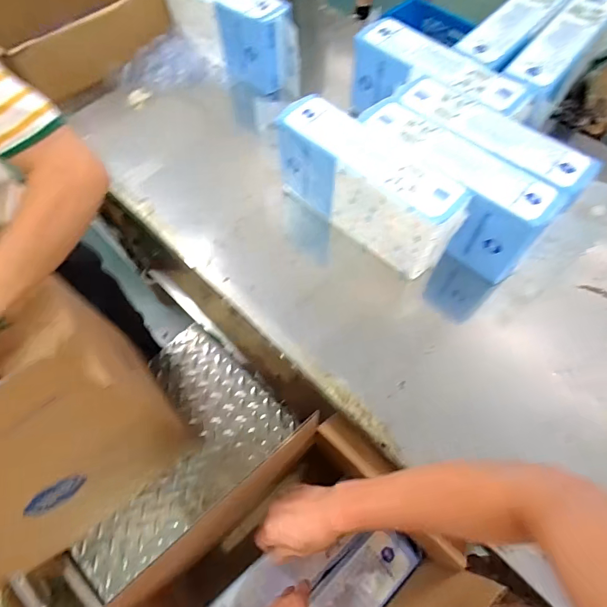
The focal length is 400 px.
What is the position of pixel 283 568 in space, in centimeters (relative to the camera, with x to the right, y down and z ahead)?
(-3.3, 42.9, 65.1)

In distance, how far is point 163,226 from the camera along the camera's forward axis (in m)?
0.745

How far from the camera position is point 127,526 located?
821 mm

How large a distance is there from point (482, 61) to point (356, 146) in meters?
0.331

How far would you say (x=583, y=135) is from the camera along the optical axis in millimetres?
839

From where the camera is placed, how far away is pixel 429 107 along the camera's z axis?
665mm

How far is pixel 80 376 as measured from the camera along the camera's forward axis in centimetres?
48.0

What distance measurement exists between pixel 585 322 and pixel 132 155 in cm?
87.8

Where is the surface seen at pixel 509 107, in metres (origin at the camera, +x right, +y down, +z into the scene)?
(0.341, -0.325, 0.668)

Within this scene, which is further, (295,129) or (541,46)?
(541,46)

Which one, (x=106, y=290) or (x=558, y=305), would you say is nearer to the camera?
(x=558, y=305)

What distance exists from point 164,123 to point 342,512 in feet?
2.662

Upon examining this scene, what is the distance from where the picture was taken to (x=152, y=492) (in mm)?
851

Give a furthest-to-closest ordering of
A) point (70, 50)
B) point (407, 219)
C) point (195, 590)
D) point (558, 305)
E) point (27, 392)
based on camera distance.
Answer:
point (70, 50)
point (195, 590)
point (558, 305)
point (407, 219)
point (27, 392)

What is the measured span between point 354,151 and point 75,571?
948mm

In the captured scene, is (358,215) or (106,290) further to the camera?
(106,290)

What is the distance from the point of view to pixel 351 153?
0.614 metres

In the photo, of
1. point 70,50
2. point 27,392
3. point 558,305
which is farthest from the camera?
point 70,50

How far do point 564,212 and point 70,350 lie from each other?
0.714 metres

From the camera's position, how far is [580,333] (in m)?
0.652

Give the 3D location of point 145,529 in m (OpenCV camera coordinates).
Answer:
(-0.321, 0.460, 0.821)

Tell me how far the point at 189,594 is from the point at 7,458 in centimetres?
47.1

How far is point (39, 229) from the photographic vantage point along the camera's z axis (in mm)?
453
